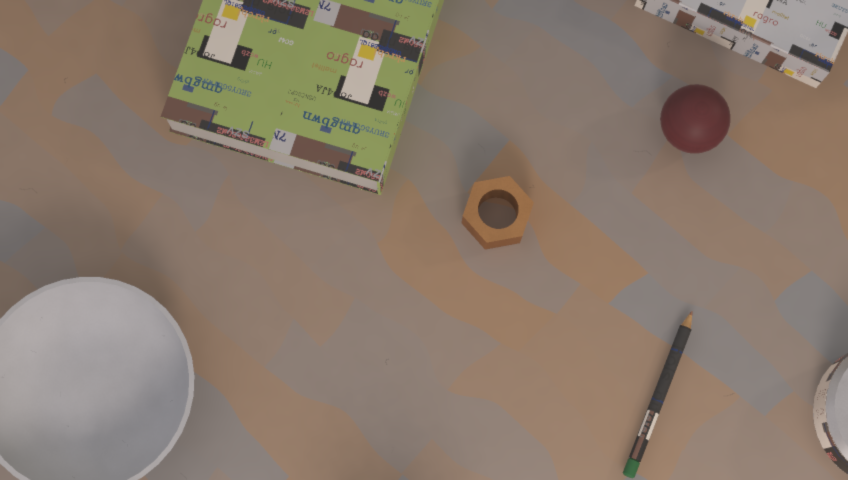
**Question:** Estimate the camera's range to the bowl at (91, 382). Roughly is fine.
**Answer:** Maybe 84 centimetres.

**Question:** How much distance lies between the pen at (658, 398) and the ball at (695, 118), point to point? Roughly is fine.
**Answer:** 17 centimetres

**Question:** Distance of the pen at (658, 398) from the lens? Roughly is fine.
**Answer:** 84 centimetres or so.

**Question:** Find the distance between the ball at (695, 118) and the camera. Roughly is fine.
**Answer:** 84 centimetres, roughly.

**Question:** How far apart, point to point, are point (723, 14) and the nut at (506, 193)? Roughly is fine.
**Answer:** It comes to 18 centimetres.

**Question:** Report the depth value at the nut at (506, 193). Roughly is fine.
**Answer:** It's 86 centimetres away.

